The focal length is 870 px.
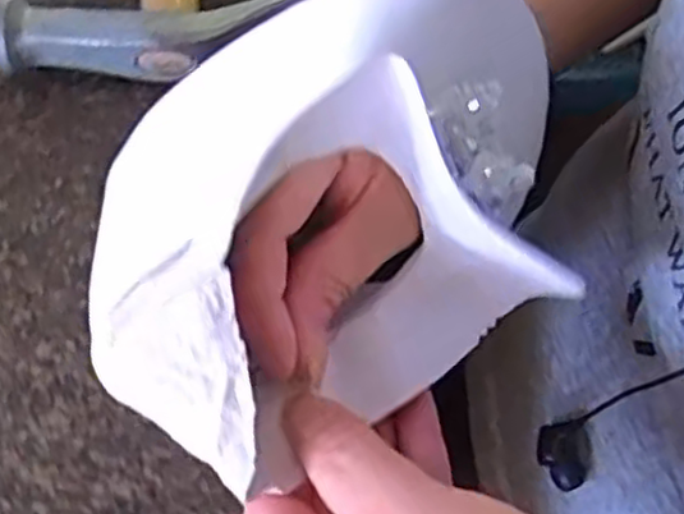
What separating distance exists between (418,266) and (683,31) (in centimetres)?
10.7

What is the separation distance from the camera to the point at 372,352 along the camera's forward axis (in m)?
0.274

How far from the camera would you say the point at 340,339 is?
0.885ft

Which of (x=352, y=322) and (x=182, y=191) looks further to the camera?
(x=352, y=322)

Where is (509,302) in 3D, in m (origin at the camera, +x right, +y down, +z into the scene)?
(0.053, 0.014, 0.279)

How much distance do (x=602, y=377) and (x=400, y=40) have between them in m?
0.165

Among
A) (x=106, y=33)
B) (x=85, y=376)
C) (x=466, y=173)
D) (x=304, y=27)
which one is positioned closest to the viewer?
(x=304, y=27)

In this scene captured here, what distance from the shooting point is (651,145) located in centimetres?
28.4

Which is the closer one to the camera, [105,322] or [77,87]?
[105,322]

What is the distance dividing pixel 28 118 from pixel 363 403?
17.4 centimetres

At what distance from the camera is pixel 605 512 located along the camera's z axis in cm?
30.9

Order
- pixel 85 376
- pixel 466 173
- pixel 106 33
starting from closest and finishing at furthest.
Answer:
pixel 466 173 < pixel 85 376 < pixel 106 33

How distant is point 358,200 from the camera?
0.253 metres

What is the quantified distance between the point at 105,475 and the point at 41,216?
3.93 inches

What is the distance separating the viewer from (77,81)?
0.345m

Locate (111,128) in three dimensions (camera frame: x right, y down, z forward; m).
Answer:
(-0.089, -0.050, 0.337)

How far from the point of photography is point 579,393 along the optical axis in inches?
12.82

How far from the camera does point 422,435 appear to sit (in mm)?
260

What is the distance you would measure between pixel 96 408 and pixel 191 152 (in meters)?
0.107

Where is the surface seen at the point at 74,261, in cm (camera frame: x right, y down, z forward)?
(-9.6, 0.2, 31.2)

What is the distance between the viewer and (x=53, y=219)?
31.9cm

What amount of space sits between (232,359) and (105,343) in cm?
3.8
